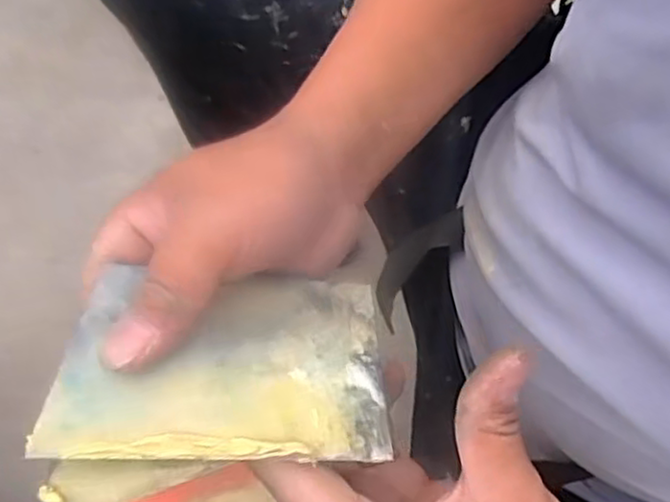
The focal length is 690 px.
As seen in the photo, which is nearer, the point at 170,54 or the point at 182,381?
the point at 182,381

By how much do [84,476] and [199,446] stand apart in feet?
0.130

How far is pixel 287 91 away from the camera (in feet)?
1.670

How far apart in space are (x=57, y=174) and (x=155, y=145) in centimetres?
14.3

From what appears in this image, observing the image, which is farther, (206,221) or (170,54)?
(170,54)

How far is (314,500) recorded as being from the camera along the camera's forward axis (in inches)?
9.99

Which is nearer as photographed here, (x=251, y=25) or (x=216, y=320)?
(x=216, y=320)

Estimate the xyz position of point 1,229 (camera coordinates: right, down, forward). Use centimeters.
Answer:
(-45.2, -2.9, 92.1)

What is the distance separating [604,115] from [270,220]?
0.446 ft

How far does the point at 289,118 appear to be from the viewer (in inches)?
11.47

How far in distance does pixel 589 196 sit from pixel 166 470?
20.5 centimetres

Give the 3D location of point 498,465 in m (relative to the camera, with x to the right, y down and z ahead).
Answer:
(0.060, 0.079, 0.259)

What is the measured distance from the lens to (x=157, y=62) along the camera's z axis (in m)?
0.536

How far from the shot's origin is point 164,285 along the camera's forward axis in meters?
0.243

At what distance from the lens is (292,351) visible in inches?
10.81

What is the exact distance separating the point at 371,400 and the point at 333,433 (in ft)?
0.071

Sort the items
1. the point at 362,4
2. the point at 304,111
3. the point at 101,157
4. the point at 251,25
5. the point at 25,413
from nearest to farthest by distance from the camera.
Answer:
the point at 304,111 → the point at 362,4 → the point at 251,25 → the point at 25,413 → the point at 101,157

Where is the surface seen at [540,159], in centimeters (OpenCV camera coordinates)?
(10.0, -4.5, 34.3)

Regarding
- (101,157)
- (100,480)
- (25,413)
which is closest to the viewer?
(100,480)

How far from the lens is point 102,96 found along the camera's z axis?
98.1 cm

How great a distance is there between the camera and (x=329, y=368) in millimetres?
276

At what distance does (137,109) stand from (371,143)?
0.758 meters

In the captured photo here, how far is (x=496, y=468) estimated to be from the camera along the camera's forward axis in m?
0.259
